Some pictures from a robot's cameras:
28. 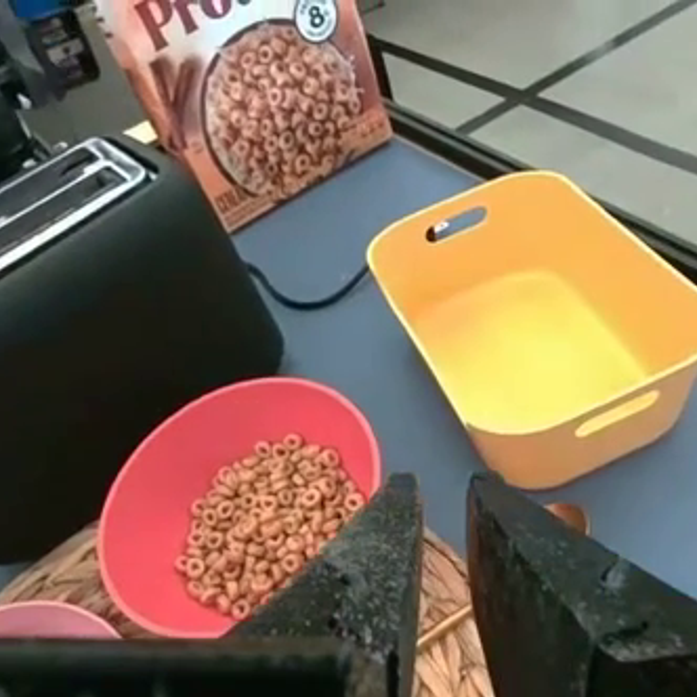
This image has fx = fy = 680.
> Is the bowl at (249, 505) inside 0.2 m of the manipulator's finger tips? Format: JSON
{"result": false}
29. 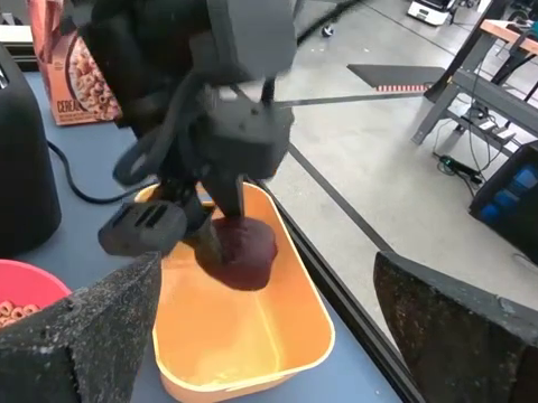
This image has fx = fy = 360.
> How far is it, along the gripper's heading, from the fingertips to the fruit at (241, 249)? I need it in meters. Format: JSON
{"result_m": 0.182}
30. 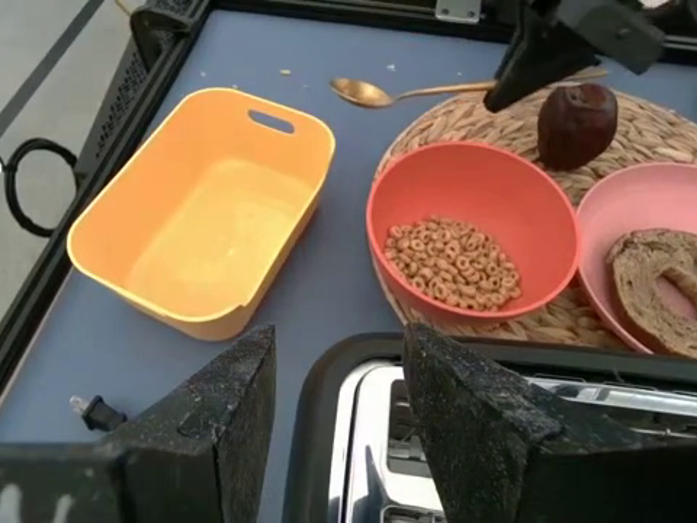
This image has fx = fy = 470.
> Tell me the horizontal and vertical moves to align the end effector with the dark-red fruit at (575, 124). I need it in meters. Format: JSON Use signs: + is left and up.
{"left_m": -0.211, "up_m": 0.034}
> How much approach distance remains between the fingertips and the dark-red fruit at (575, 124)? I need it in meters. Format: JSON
{"result_m": 0.306}
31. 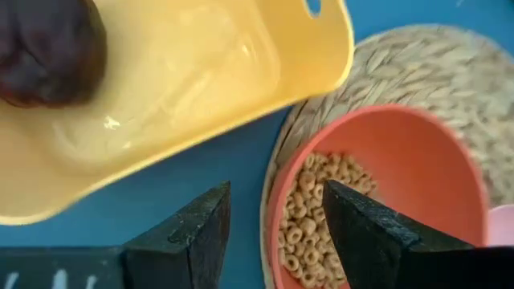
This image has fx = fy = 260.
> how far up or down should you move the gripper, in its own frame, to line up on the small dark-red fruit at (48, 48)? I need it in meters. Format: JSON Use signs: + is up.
{"up_m": 0.058}
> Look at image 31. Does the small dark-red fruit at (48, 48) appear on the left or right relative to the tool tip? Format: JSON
{"result": "left"}
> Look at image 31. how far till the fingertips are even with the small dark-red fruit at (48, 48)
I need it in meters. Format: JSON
{"result_m": 0.042}
